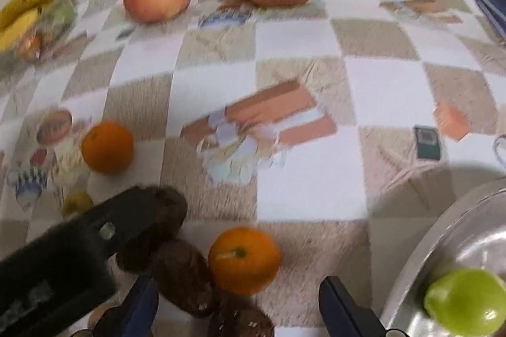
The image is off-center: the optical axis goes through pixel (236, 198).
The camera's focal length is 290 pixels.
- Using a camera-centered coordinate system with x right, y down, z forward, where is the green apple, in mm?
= 117, 49, 102
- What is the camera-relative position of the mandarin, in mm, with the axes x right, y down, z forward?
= 4, 25, 136
